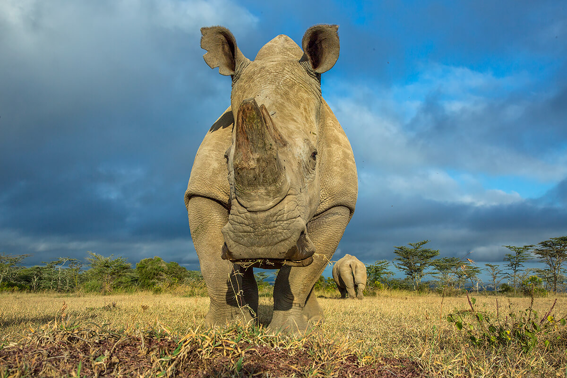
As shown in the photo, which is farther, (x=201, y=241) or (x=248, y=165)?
(x=201, y=241)

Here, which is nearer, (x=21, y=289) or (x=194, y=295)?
(x=194, y=295)

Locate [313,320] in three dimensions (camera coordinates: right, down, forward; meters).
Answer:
(0.39, 1.69, 5.06)

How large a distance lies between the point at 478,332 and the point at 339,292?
1478cm

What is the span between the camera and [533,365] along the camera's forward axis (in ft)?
8.95

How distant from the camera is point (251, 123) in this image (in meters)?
2.54

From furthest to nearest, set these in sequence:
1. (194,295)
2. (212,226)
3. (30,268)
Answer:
(30,268)
(194,295)
(212,226)

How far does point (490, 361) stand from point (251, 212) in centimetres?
199

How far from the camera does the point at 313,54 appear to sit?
14.1 ft

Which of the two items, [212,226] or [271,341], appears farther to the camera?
[212,226]

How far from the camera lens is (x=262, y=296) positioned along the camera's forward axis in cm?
1120

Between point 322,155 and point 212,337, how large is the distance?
8.35ft

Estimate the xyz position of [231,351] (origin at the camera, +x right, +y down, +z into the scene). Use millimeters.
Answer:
(-284, 884, 2135)

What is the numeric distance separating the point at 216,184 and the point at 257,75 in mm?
1151

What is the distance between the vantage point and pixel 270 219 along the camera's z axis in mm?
2660

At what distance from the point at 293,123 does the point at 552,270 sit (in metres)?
23.2

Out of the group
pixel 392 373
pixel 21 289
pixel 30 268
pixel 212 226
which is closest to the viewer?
pixel 392 373

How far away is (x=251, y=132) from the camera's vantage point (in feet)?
8.36

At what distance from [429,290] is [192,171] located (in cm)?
1579

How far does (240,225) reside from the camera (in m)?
2.73

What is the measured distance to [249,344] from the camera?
2299mm

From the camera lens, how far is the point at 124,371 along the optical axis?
6.09 feet

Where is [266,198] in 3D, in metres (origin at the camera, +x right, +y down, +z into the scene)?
(-0.12, 0.06, 2.64)
